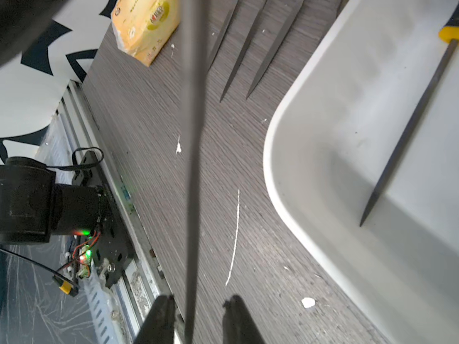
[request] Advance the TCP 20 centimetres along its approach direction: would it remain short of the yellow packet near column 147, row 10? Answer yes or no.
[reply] yes
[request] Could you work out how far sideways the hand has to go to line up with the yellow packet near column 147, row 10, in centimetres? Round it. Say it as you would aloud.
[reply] left: seven centimetres
